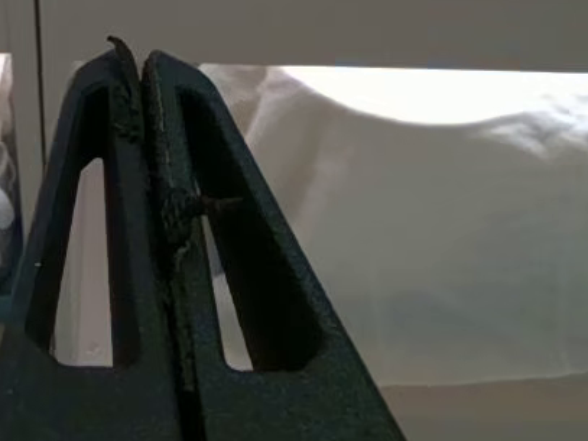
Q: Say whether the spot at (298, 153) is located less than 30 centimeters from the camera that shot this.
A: No.
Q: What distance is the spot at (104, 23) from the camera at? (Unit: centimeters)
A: The spot at (104, 23) sits about 47.2 centimeters away.
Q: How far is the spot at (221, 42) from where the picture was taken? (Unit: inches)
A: 19.2 inches, roughly.
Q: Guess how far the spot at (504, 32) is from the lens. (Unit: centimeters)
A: Close to 50.5 centimeters.
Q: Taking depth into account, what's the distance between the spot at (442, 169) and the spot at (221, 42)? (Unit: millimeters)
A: My estimate is 307 millimeters.
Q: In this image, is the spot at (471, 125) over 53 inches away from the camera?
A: No.
